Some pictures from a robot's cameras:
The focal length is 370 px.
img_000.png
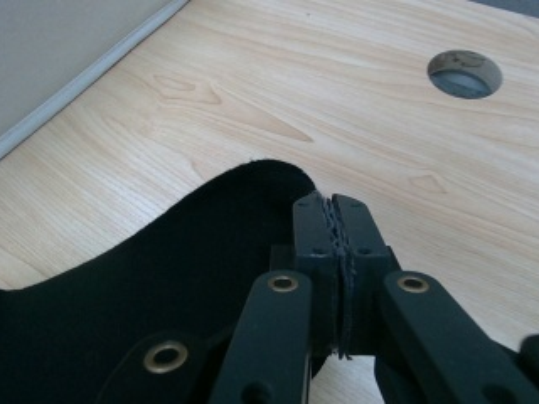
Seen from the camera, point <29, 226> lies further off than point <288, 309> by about 0.155 metres.
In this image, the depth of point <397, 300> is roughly 0.065 metres.
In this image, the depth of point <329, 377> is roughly 0.158 metres.
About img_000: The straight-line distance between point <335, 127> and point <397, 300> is 0.179 metres.
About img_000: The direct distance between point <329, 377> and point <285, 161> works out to 0.121 metres.
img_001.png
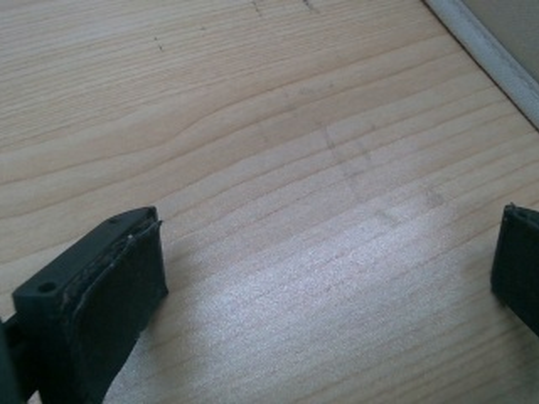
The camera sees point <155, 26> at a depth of 0.149 metres.
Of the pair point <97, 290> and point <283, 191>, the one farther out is point <283, 191>.
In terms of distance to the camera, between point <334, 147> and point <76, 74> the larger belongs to point <76, 74>.
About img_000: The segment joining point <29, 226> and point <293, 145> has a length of 0.161 metres.
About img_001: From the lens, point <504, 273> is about 0.081 metres away.
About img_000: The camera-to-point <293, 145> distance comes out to 0.226 metres.
